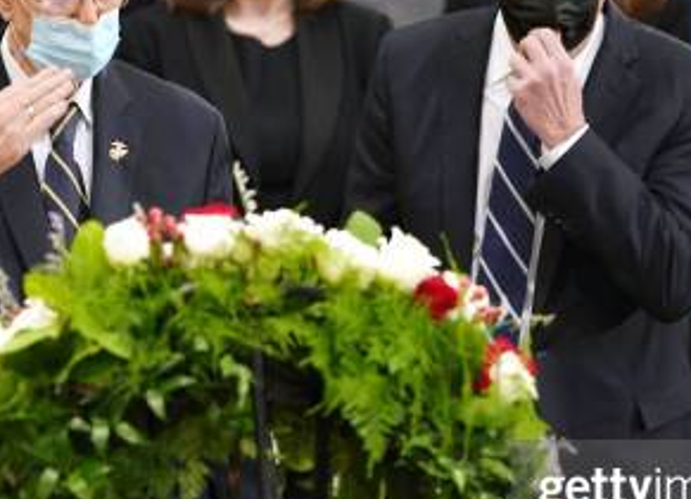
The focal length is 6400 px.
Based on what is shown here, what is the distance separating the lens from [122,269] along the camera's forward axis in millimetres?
7189

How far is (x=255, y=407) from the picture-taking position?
23.2 ft

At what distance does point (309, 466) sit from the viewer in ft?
24.8

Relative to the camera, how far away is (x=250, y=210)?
24.4 ft

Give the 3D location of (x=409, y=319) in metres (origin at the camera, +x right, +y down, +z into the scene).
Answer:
(0.07, 0.08, 7.21)

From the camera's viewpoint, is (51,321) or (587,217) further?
(587,217)

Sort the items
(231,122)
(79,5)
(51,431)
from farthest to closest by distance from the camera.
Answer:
(231,122) > (79,5) > (51,431)

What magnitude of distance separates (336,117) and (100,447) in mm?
5290

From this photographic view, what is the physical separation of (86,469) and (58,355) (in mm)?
137

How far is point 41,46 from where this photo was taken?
29.9ft

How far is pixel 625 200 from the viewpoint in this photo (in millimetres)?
9586

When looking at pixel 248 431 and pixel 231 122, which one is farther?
pixel 231 122

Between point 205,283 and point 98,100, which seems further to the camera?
point 98,100

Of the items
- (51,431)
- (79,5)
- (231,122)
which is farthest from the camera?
(231,122)

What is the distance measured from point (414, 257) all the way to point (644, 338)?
282cm

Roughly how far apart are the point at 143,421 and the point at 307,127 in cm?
510

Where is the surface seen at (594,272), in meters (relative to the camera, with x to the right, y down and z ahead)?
(0.39, 0.04, 9.96)

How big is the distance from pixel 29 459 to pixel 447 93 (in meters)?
3.19

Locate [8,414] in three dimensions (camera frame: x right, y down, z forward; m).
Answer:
(-0.37, 0.18, 7.02)

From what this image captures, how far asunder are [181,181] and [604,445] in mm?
926

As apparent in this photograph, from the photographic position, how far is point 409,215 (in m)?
10.1

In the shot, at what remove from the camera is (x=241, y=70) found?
12273mm

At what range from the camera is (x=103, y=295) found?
7103 millimetres
